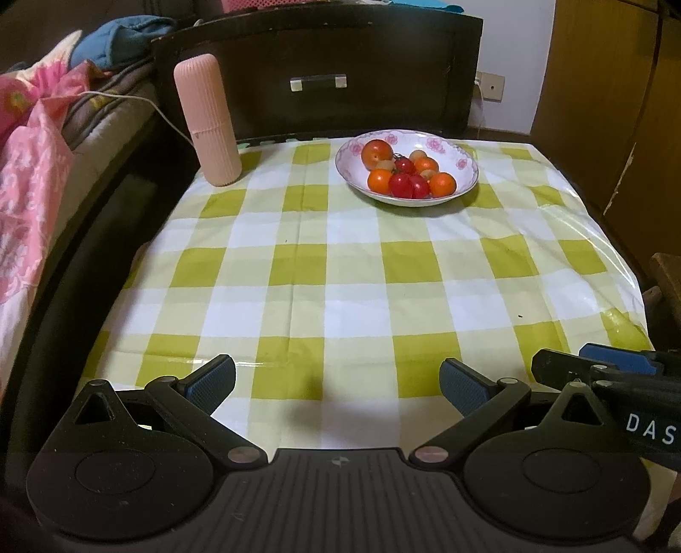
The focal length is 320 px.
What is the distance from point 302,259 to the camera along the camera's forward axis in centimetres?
32.4

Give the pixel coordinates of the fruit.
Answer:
(406, 173)

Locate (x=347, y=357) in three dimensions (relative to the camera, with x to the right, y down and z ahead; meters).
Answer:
(0.007, 0.056, 0.254)

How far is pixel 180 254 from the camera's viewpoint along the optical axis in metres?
0.335

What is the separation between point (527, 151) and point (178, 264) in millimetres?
553

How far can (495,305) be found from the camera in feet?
0.910

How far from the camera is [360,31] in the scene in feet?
1.245

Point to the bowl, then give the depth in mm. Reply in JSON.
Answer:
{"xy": [463, 163], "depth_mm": 385}

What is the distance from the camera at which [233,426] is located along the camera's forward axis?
216 millimetres

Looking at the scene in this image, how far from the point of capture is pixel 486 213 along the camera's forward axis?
14.04 inches

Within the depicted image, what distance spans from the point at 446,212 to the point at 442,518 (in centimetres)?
36.2

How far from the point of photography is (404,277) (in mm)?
305

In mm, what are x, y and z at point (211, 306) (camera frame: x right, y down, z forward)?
(-122, 18, 288)

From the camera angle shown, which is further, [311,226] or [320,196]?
[320,196]

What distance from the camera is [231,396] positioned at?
232 millimetres

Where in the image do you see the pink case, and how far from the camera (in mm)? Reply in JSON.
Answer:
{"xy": [207, 119], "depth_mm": 338}

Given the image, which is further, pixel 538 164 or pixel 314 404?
pixel 538 164

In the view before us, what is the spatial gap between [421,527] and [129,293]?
0.362 meters

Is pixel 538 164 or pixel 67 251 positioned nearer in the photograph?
pixel 67 251

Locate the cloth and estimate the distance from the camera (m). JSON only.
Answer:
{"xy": [353, 272], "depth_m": 0.311}

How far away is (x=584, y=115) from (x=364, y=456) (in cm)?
101.3
